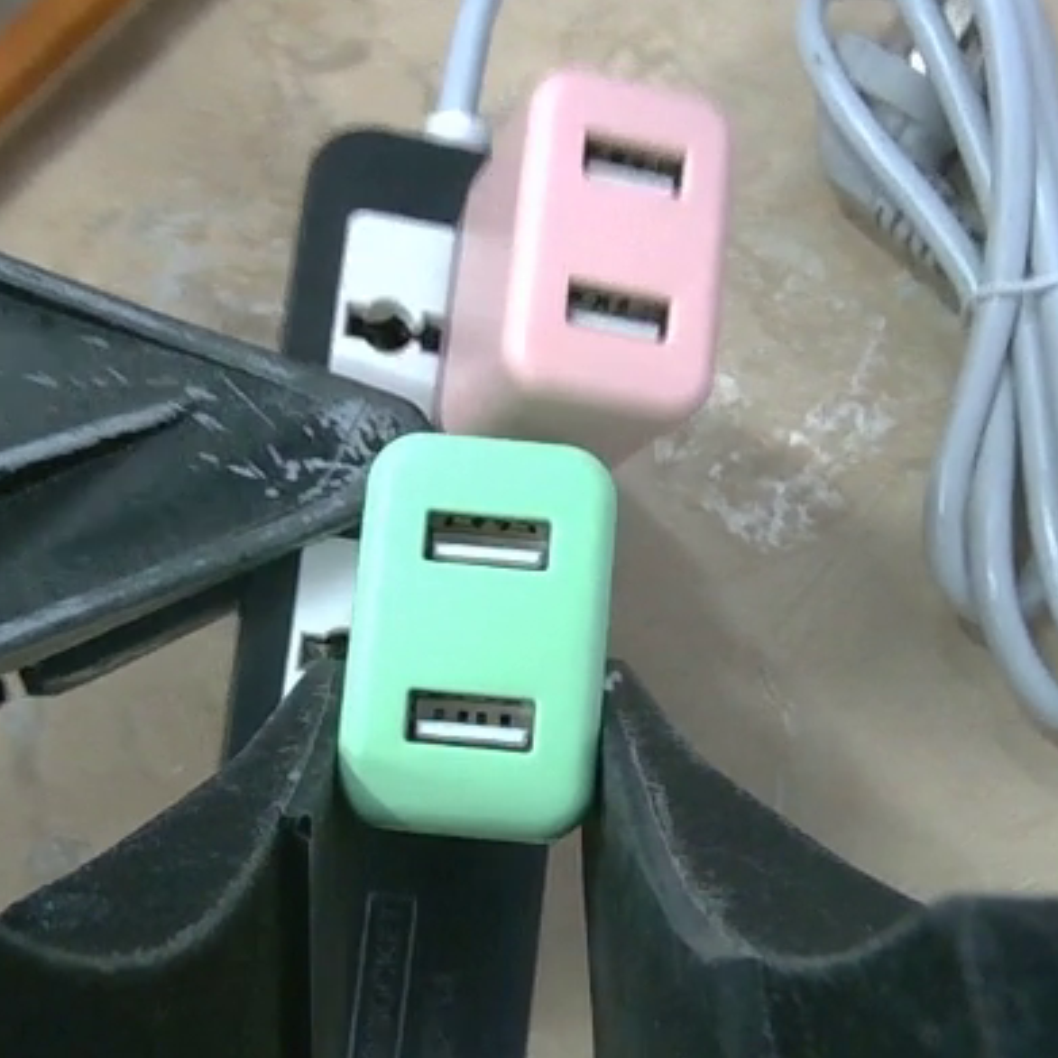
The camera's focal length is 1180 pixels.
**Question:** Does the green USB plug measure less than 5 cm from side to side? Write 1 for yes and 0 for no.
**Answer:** 1

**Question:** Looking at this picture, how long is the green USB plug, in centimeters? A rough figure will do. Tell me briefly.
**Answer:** 4 cm or so.

